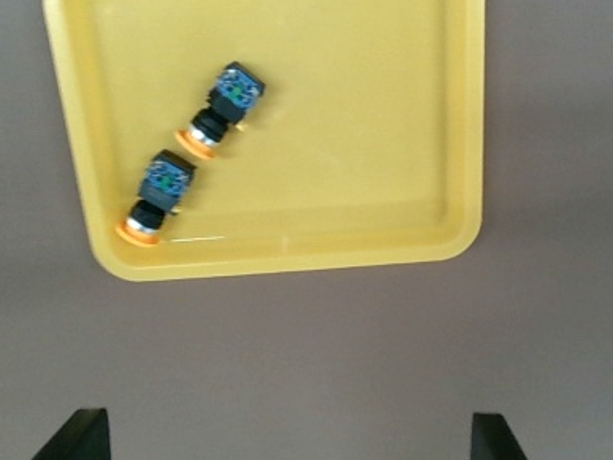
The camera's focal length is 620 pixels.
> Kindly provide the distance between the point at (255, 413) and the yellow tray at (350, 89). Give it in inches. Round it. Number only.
13
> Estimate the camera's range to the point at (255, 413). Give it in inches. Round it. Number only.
25
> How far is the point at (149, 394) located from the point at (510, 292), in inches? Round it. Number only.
14
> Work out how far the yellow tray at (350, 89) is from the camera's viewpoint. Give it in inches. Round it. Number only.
20
